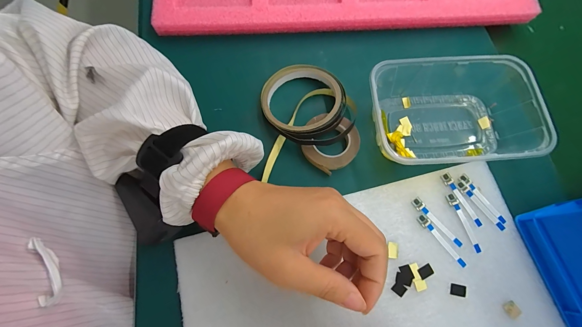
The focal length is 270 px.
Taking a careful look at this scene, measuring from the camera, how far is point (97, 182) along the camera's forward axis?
0.794 ft

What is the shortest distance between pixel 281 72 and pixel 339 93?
0.243 feet

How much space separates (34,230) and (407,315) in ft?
1.014

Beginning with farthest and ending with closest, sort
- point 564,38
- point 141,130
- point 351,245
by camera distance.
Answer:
1. point 564,38
2. point 141,130
3. point 351,245

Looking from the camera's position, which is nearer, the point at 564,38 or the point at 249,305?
the point at 249,305

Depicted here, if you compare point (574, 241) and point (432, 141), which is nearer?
point (574, 241)

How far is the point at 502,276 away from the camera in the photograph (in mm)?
254

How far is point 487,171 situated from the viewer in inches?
11.23

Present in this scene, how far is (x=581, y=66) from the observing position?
0.387 m

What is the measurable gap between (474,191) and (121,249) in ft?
1.189

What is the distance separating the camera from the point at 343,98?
11.49 inches

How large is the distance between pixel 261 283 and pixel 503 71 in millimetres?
329

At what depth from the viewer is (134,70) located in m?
0.229

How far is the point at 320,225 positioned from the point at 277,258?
0.035m

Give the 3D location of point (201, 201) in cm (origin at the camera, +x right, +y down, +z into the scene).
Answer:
(-6.7, 2.8, 19.8)

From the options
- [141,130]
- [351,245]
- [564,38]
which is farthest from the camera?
[564,38]

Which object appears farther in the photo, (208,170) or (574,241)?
(574,241)

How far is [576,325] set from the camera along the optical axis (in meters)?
0.236

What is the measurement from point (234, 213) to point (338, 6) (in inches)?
11.67

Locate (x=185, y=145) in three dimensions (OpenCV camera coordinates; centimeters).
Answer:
(-8.4, -1.4, 21.3)

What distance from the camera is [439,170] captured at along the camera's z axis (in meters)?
0.284

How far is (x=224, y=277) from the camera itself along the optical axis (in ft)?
0.798

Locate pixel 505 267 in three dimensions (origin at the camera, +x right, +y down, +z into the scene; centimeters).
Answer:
(20.7, 10.0, 25.7)
